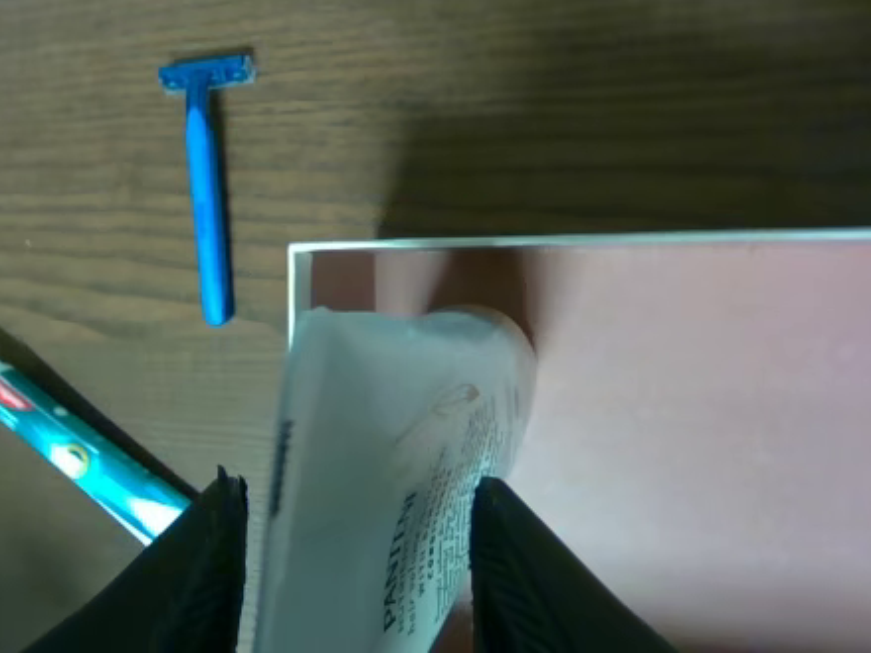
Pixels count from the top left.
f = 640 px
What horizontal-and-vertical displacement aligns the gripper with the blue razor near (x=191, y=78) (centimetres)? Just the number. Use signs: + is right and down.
(-7, -4)
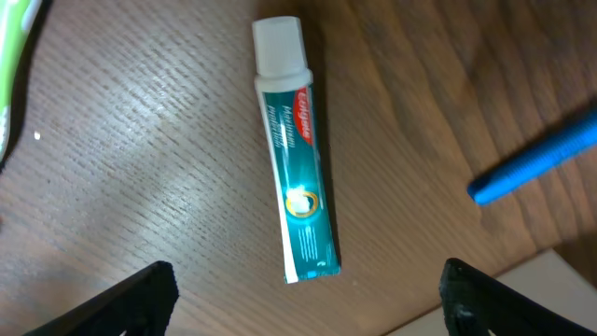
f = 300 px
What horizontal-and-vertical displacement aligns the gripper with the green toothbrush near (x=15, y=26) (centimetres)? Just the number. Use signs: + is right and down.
(-10, -7)
